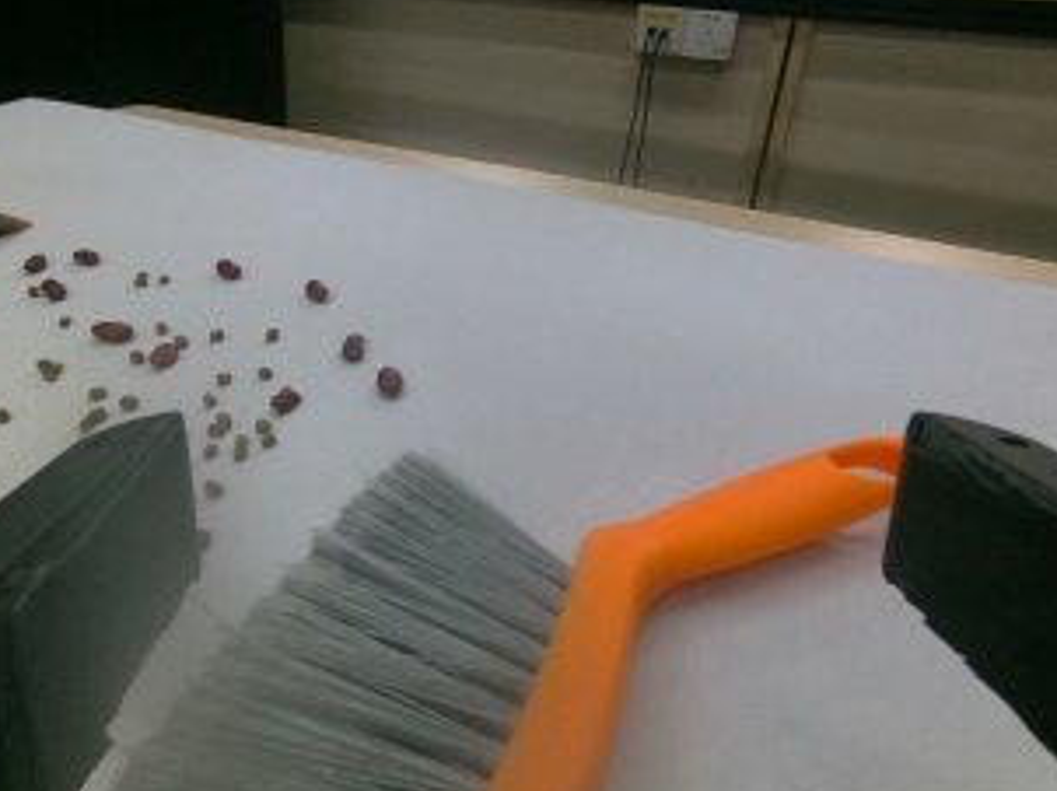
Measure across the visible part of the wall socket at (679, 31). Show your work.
True size ≈ 16.1 cm
Endpoints: (639, 28), (733, 37)
Size in pixels = sqrt((733 - 639)^2 + (37 - 28)^2) = 94 px
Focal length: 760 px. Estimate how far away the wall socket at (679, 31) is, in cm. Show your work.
Depth = focal length * true size / size in pixels = 760 * 16.1 / 94 = 130.2 cm
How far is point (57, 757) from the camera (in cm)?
5.9
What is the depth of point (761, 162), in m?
1.375
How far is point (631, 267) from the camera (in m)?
0.353
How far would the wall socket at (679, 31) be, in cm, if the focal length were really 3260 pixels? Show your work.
Depth = focal length * true size / size in pixels = 3260 * 16.1 / 94 = 558.4 cm
